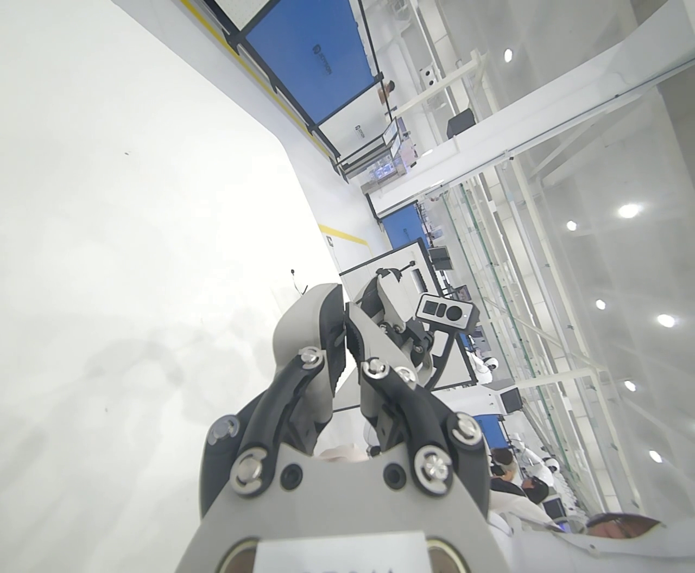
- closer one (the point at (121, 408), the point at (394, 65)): point at (121, 408)
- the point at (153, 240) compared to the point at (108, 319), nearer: point at (108, 319)
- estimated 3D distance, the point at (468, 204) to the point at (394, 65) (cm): 249.9
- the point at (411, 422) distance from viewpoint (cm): 7.0
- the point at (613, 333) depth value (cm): 310.5
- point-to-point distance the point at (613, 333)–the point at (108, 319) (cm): 470.5
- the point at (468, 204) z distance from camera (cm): 392.0
